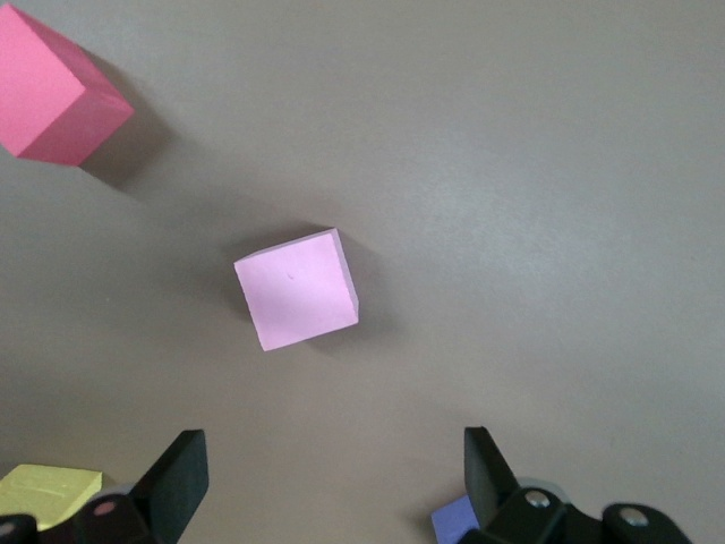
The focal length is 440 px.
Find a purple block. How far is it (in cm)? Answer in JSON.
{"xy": [454, 520], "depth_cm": 34.1}
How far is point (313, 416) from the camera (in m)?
0.348
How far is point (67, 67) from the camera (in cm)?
25.2
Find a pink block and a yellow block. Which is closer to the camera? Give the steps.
Pink block: at (298, 288), depth ≈ 27.1 cm
Yellow block: at (49, 493), depth ≈ 31.8 cm
Depths: 27.1 < 31.8
Closer: pink block
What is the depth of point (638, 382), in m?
0.351
